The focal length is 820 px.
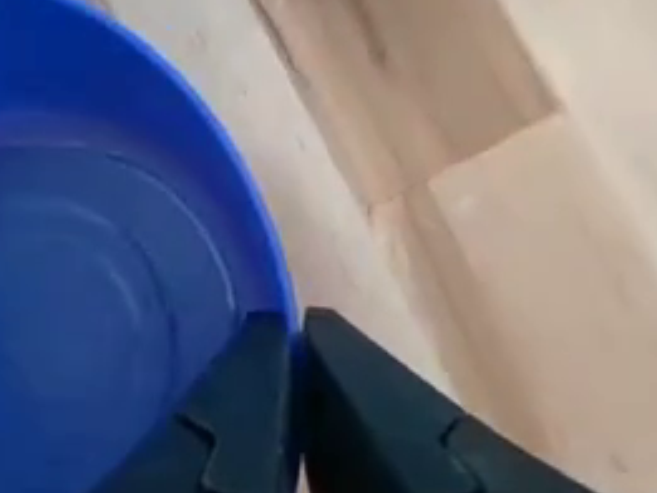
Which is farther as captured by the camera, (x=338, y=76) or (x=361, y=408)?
(x=338, y=76)

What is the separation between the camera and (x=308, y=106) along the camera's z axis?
0.172 metres

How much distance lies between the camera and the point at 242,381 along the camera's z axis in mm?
81

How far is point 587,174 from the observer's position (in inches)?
6.59

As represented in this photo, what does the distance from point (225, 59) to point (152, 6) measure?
2.1 centimetres

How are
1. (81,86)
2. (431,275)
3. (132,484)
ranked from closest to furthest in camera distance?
(132,484)
(81,86)
(431,275)

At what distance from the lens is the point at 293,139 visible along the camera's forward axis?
17.2 cm

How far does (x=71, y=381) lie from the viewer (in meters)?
0.139

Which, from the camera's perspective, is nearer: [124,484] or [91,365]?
[124,484]

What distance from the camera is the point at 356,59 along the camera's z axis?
0.172m

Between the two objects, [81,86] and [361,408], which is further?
[81,86]

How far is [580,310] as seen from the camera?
166 mm

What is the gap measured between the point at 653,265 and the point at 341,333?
3.61 inches

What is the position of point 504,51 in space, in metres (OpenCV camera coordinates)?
(0.035, -0.040, 0.170)

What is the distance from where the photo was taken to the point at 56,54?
119 mm

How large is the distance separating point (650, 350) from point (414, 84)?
6.9 cm

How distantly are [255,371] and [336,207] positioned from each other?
0.295 ft

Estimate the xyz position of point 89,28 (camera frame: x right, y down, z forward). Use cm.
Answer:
(-3.4, -3.1, 10.9)

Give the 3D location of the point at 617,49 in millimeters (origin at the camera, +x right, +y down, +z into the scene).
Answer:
(56, -39, 168)

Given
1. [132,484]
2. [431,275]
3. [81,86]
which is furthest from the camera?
[431,275]

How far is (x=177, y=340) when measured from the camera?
13.8 centimetres

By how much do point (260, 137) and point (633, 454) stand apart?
0.095 m
